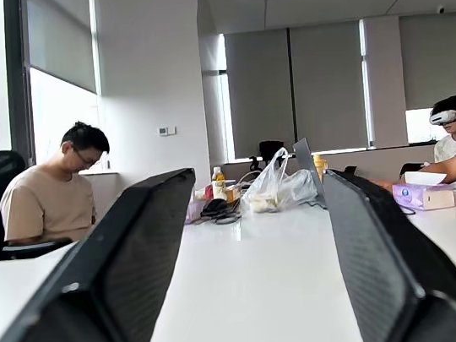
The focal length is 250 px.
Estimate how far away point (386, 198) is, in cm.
7.0
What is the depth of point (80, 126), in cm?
123.6
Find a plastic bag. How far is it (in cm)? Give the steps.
Location: (276, 191)
Endpoints: (259, 175), (296, 204)
Span in pixels = √((296 - 259)² + (204 - 175)²) = 47 px
Actual span ≈ 17.2 cm
Distance from the camera = focal length · actual span / span in pixels = 250 · 17.2 / 47 = 91.5 cm
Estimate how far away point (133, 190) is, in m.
0.073
